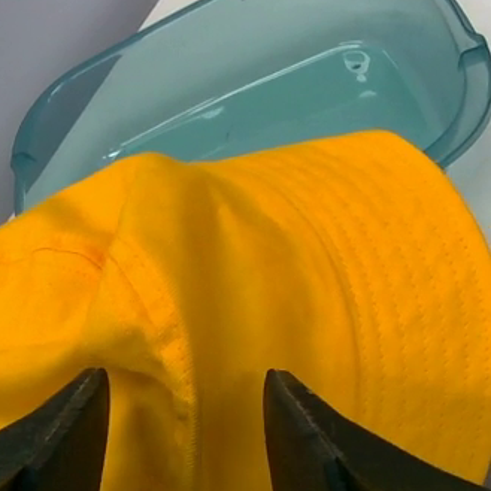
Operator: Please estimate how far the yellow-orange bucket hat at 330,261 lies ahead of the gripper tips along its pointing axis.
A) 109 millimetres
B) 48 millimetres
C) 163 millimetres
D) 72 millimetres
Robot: B
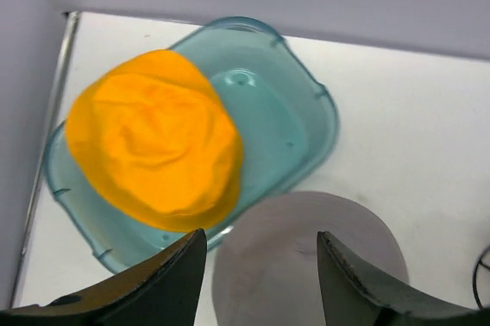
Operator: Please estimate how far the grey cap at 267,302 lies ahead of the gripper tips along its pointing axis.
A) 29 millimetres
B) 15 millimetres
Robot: A
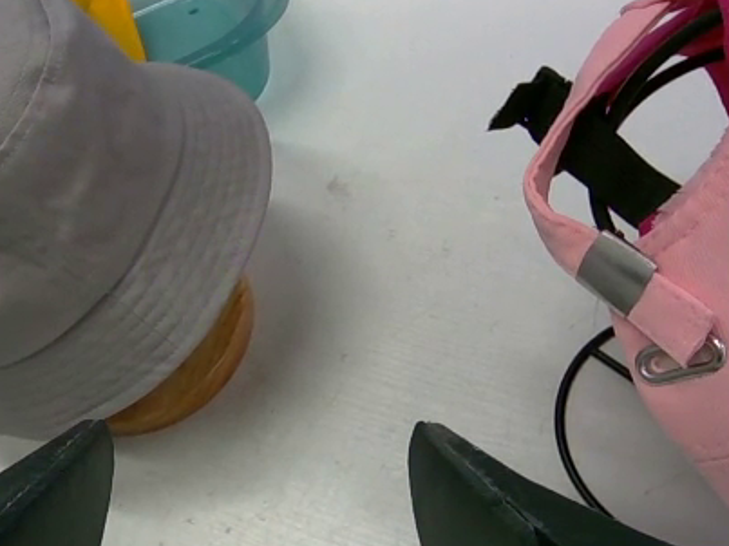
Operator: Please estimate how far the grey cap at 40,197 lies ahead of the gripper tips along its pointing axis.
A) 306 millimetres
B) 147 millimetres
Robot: B
